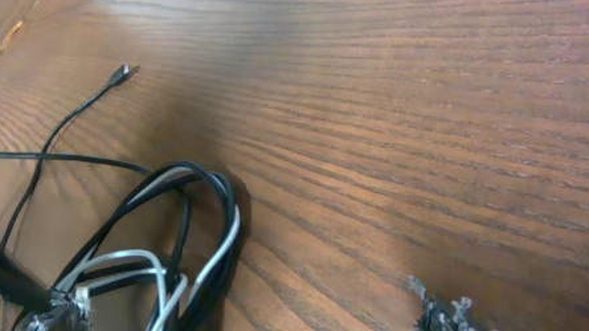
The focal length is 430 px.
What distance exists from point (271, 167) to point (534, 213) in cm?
11.8

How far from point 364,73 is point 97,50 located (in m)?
0.357

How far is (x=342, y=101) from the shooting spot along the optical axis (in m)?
0.222

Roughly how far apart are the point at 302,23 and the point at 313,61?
3.9 centimetres

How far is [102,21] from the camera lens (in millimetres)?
504

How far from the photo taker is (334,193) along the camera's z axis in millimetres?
197

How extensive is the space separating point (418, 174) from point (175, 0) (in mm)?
322

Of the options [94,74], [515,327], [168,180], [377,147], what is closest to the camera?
[515,327]

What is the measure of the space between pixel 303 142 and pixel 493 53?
0.090 metres

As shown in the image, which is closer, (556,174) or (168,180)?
(556,174)

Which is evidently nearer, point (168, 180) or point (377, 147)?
point (377, 147)

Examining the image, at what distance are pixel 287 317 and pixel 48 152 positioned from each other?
339 mm

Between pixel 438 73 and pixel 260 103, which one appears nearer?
pixel 438 73

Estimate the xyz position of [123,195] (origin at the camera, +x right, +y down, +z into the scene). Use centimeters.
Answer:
(-12.0, 2.1, 28.9)

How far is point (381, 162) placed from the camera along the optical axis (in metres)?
0.192

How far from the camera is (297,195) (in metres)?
0.208

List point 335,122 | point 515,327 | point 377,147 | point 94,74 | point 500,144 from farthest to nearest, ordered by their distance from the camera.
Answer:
point 94,74, point 335,122, point 377,147, point 500,144, point 515,327

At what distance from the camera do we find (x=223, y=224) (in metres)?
0.222

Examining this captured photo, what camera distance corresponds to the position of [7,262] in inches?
7.69

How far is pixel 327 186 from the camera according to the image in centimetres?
20.1

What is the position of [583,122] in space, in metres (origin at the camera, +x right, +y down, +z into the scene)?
(0.097, -0.014, 0.158)

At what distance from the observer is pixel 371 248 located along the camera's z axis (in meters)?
0.174

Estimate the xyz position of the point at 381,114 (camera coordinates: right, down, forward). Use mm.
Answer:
(39, -23, 205)
